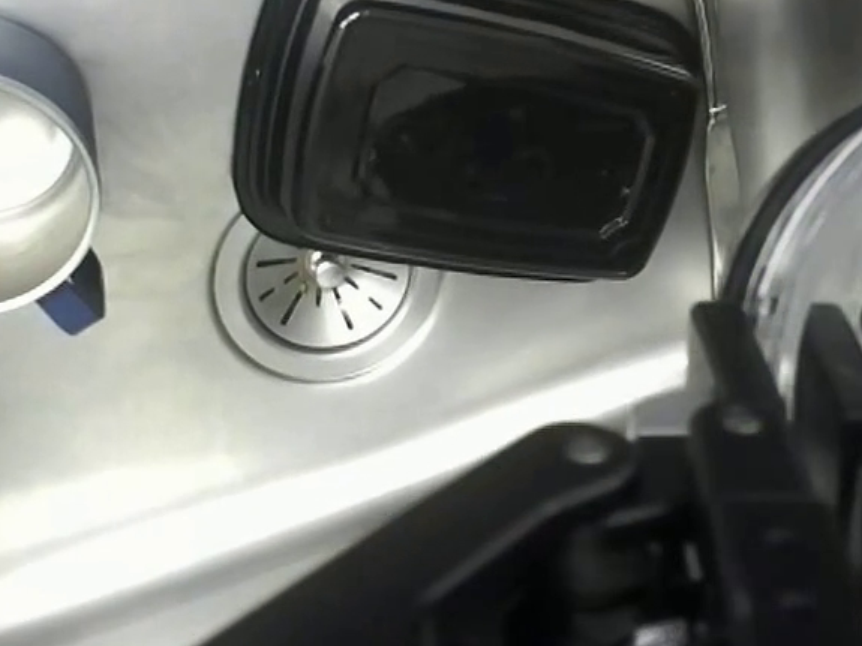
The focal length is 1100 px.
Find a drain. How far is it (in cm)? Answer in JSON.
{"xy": [321, 312], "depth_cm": 56.5}
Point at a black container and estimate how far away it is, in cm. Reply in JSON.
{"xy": [468, 95], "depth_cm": 49.0}
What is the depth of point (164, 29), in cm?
48.1
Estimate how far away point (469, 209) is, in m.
0.515
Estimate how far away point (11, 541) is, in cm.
55.4
